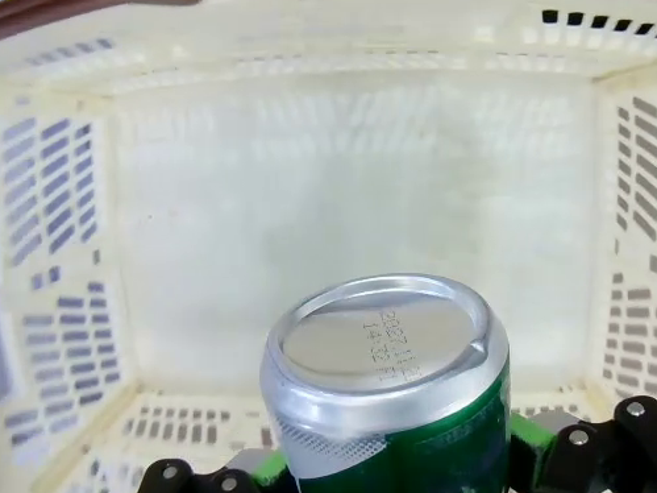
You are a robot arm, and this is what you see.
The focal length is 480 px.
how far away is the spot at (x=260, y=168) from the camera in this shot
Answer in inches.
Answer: 12.7
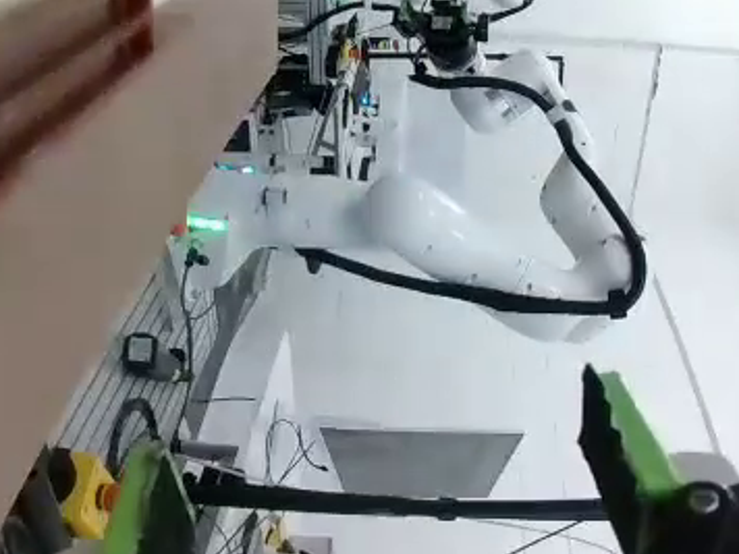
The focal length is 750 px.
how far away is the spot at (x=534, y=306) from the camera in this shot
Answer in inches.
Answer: 39.1
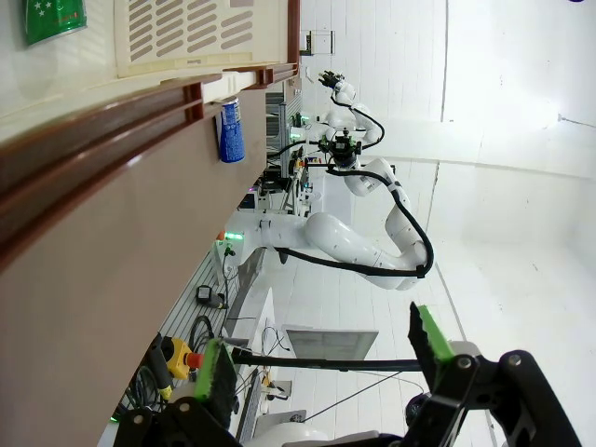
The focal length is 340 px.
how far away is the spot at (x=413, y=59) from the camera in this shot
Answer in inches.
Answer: 116.2
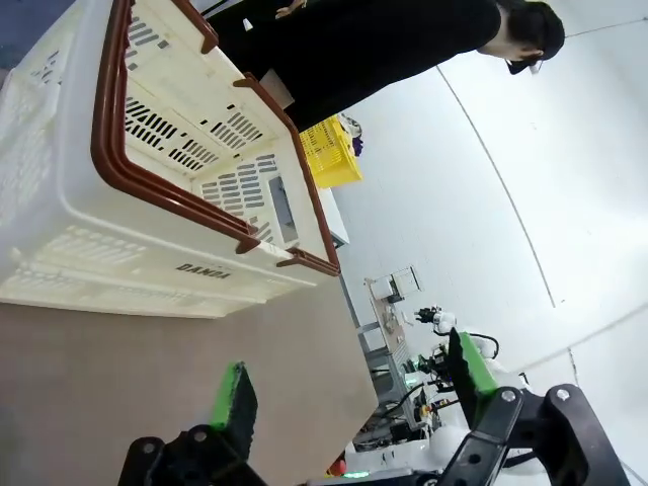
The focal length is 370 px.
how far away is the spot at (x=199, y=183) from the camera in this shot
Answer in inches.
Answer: 21.6
